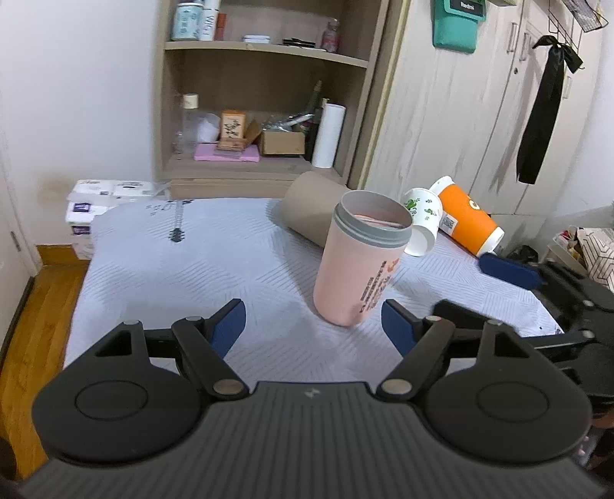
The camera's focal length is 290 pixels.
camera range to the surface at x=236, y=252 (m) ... 0.311
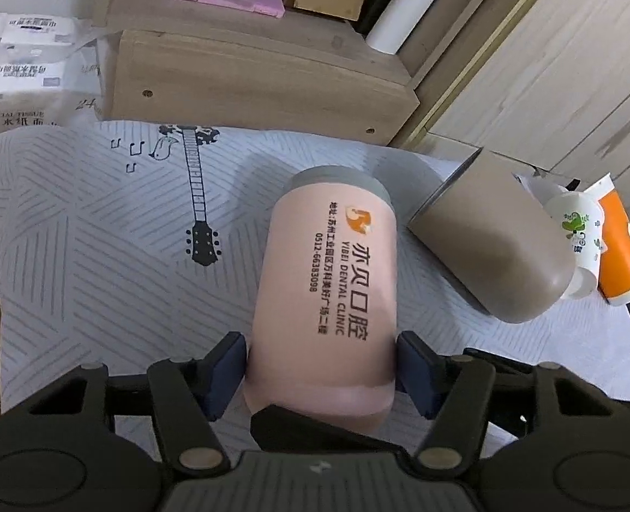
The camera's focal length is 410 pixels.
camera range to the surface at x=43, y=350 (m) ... 0.142
